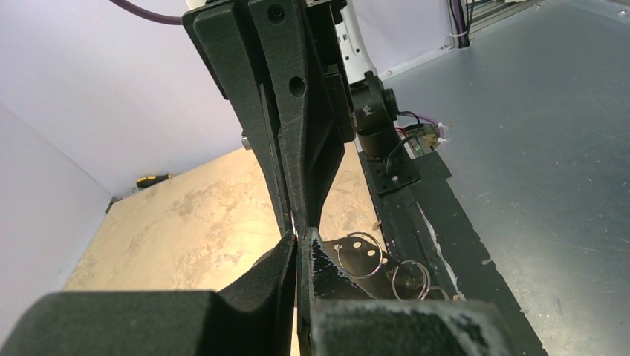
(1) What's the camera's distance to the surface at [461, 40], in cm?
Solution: 70.5 centimeters
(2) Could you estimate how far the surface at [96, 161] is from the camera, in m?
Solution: 0.881 meters
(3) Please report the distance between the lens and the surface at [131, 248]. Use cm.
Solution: 70.1 centimeters
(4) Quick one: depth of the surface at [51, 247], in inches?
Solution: 29.1 inches
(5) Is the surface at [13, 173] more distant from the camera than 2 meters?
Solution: no
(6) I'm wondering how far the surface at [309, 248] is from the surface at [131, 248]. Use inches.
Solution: 28.7 inches
